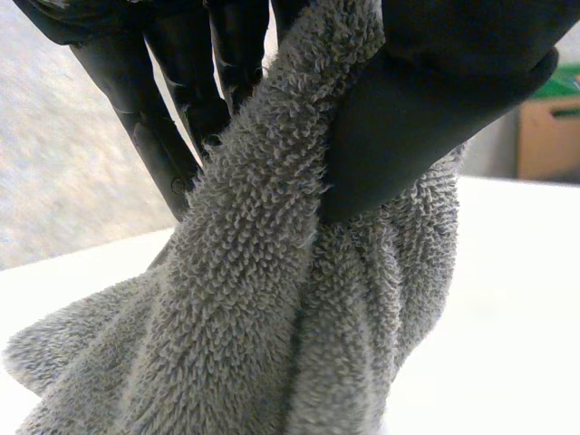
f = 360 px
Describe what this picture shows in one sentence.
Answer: A black robotic hand is holding a grey terry cloth above a white surface, with a blurry brown and green object in the background on the right.
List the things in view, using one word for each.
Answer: Hand, towel, table, wall, box
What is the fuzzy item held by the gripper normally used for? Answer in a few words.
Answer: Wiping or drying things
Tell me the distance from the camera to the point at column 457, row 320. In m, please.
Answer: 0.418
